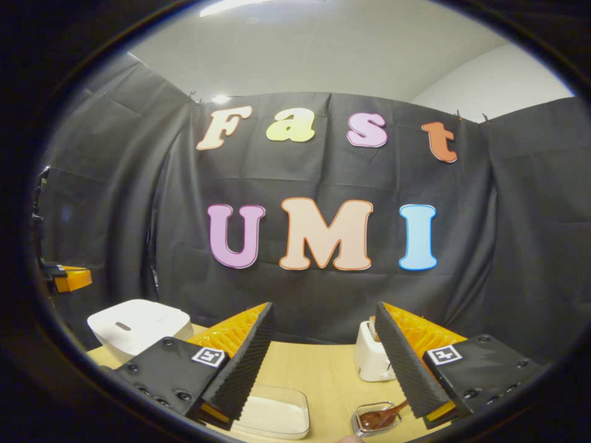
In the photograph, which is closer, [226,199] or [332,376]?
[332,376]

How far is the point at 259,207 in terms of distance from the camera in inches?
32.63

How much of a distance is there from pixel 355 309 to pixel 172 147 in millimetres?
1309

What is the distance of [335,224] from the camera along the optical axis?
2.579ft

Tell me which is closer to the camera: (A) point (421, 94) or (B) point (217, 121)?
(B) point (217, 121)

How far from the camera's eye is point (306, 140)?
86.6 cm

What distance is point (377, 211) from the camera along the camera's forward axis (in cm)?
77.1

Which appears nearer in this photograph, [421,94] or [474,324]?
[474,324]

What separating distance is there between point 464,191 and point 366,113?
2.289ft

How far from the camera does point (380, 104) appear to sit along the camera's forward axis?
0.890m

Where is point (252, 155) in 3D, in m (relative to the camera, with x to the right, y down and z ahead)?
(-0.205, -0.340, 0.859)

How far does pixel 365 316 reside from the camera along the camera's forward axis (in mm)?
703

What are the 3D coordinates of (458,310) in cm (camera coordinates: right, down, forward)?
(71.5, 46.3, 58.0)

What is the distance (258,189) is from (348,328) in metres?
0.781

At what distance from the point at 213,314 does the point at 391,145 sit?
4.074ft

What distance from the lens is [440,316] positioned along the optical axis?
1.962ft

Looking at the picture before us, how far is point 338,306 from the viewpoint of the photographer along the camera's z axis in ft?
2.410

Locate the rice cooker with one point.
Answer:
(139,323)
